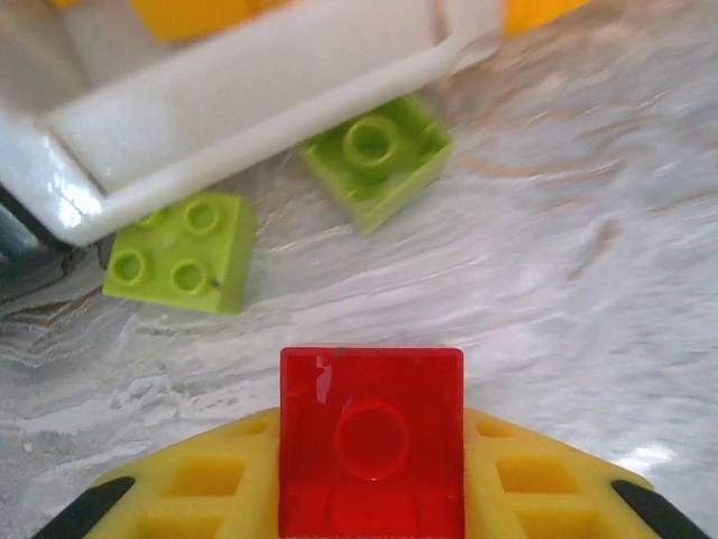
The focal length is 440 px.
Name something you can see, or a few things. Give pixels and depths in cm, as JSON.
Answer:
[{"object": "white bin", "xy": [247, 102], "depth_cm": 10.2}]

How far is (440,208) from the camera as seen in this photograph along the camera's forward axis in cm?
13.6

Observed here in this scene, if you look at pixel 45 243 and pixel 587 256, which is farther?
pixel 587 256

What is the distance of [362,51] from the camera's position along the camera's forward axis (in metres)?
0.104

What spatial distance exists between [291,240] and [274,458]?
77mm

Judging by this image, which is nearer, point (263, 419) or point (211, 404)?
point (263, 419)

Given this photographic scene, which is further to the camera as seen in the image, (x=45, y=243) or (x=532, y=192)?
(x=532, y=192)

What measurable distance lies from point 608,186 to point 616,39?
0.051 m

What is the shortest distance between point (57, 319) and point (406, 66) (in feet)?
0.409

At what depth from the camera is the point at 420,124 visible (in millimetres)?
116

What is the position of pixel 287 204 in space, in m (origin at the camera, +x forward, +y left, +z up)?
(0.137, 0.024, 0.020)

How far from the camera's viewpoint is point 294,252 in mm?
135

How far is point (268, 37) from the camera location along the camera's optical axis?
9.8 centimetres

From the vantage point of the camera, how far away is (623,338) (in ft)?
0.423

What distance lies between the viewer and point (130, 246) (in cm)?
11.6

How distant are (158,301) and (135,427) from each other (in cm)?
4.2

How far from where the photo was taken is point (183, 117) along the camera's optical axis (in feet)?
0.327

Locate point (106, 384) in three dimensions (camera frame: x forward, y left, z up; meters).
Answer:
(0.129, 0.077, -0.034)
